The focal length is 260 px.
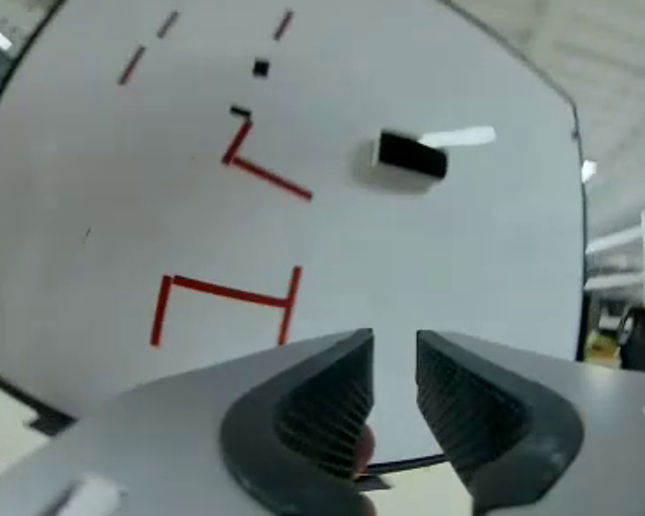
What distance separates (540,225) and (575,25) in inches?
77.03

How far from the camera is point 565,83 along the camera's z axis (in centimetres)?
131.2

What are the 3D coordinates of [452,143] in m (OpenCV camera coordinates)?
(0.204, -0.183, 0.362)

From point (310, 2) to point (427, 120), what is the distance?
0.273 metres

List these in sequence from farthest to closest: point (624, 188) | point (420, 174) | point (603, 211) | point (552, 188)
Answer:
point (603, 211) → point (624, 188) → point (552, 188) → point (420, 174)

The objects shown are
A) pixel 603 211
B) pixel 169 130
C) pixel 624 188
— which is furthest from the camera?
pixel 603 211

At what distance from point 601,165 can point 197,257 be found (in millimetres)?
4333

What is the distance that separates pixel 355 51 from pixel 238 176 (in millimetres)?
257

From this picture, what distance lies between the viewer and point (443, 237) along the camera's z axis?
1.183ft

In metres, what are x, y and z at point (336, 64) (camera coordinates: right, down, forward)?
(0.007, -0.274, 0.319)

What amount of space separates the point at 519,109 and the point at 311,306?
571 mm

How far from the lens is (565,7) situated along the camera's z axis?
2.237 feet

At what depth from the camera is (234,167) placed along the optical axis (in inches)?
11.82

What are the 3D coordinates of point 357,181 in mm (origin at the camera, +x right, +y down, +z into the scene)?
(43, -98, 330)

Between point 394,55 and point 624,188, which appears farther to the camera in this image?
point 624,188

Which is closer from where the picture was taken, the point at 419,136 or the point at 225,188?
the point at 225,188

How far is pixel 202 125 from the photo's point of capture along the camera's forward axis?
290 millimetres

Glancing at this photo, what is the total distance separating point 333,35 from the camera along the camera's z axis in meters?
0.316

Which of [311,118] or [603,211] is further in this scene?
[603,211]

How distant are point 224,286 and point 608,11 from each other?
2.425 meters

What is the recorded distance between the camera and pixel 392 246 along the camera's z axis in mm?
344

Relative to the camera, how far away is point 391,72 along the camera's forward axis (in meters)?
0.337

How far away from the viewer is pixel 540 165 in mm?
417
